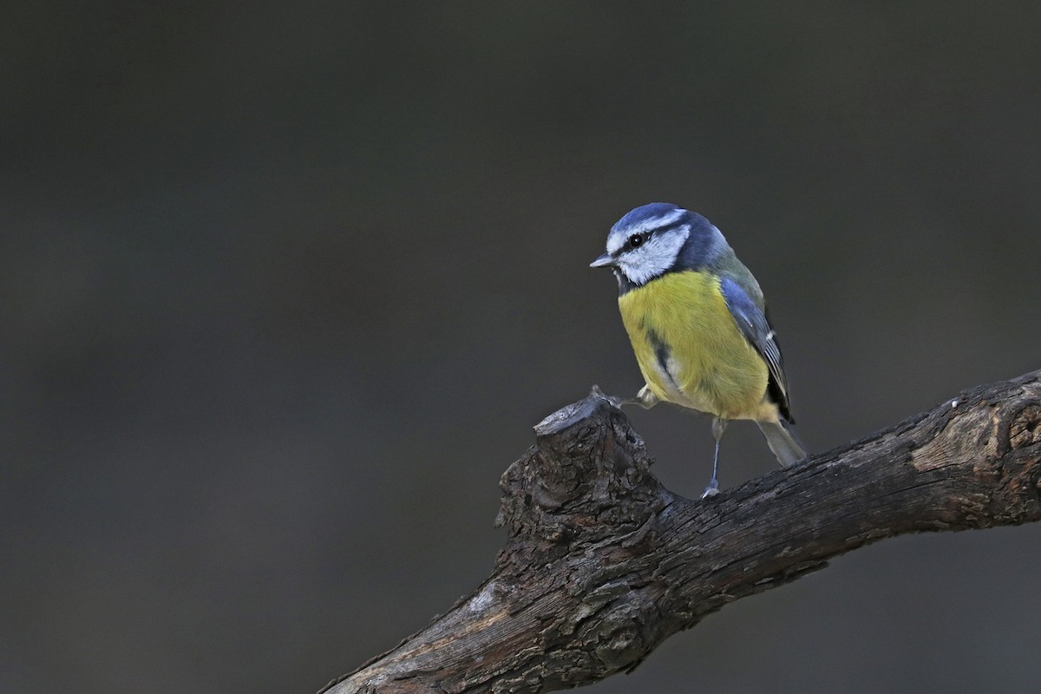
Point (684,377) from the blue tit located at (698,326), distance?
Roughly 1.9 centimeters
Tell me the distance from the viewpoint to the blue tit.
Roughly 48.3 centimeters
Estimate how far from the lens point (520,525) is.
Roughly 44.5 centimeters
